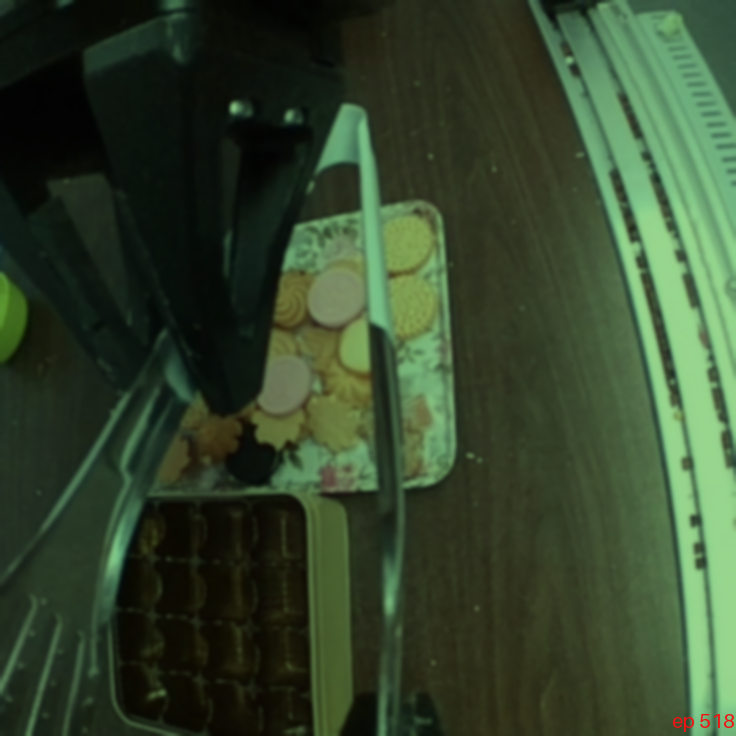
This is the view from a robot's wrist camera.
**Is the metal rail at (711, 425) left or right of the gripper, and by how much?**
20.6 cm to the right to line up with the metal rail at (711, 425).

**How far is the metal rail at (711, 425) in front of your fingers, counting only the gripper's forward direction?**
Approximately 23.7 cm.

